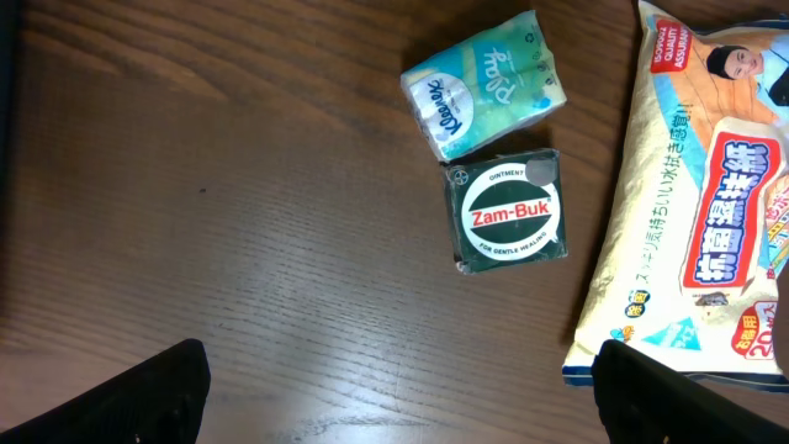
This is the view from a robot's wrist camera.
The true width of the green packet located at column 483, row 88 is 5.2cm.
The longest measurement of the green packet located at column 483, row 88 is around 7.7cm.
